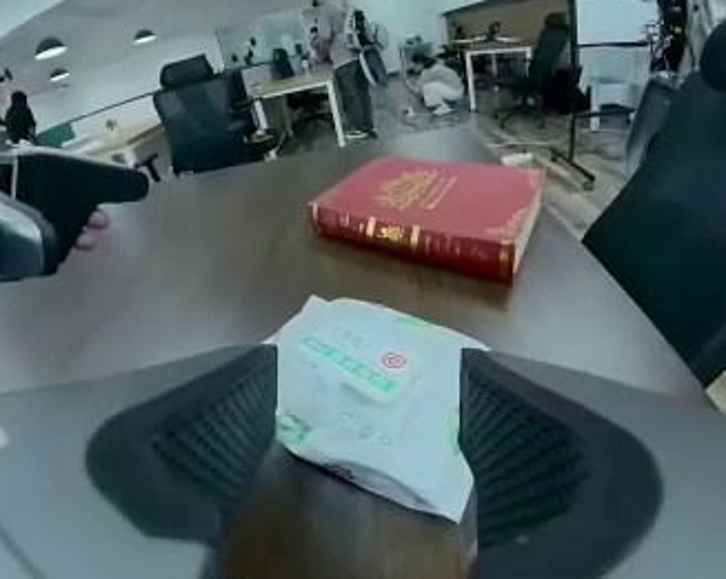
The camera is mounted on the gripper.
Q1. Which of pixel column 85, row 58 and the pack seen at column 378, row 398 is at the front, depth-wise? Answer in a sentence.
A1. The closer one is the pack seen at column 378, row 398.

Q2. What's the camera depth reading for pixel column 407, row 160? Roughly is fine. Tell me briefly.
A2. Looks like 0.5m.

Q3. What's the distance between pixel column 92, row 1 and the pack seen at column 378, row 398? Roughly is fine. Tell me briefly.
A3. approx 6.1m

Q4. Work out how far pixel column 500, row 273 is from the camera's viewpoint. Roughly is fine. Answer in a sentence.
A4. The camera is 0.3m from pixel column 500, row 273.

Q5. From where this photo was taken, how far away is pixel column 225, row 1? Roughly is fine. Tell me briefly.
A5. Estimated at 3.3m.

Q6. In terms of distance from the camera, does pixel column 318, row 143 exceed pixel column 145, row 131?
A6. Yes.

